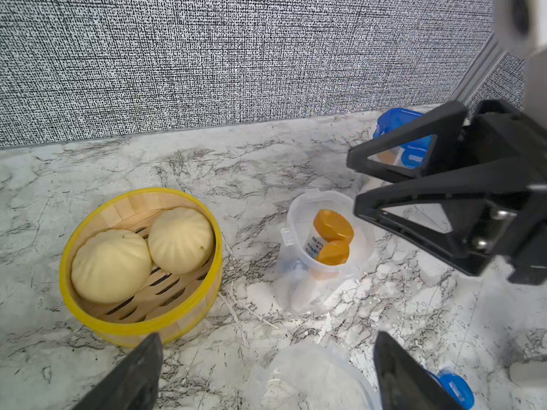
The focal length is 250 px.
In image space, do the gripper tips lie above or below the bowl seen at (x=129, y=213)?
Below

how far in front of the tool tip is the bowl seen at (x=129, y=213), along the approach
0.203 metres

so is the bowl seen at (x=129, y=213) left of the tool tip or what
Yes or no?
Yes

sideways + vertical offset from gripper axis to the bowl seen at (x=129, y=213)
Left by 0.162 metres; down by 0.060 metres

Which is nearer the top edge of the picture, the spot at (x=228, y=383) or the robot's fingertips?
The robot's fingertips

